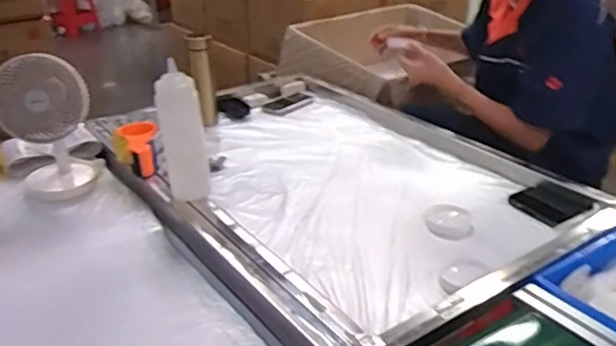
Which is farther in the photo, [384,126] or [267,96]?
[267,96]

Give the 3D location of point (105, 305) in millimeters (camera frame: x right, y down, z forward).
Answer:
(-292, 191, 866)

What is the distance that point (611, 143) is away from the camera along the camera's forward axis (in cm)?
140.6

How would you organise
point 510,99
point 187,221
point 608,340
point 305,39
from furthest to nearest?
1. point 305,39
2. point 510,99
3. point 187,221
4. point 608,340

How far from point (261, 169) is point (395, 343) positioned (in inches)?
23.36

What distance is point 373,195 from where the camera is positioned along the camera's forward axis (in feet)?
3.789

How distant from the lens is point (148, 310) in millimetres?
856

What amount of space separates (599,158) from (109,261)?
1.116 meters

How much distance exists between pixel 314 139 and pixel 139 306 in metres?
0.666

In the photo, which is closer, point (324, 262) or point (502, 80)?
point (324, 262)

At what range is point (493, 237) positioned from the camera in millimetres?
1002

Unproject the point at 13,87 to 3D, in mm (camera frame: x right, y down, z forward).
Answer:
(-519, -151, 1062)

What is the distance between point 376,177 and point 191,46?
0.561m

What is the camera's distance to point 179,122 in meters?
1.020

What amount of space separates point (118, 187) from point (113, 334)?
1.433 ft

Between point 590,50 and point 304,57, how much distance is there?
860 millimetres

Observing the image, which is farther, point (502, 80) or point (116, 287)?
point (502, 80)

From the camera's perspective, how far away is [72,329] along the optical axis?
2.691 feet

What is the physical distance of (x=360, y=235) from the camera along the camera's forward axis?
101.6 cm

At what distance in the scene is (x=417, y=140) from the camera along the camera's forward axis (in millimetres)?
1393

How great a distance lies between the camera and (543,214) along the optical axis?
105.9 cm

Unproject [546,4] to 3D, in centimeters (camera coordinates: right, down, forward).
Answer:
(51.2, -36.2, 129.4)

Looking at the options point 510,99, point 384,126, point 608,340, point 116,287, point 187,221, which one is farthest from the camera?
point 384,126
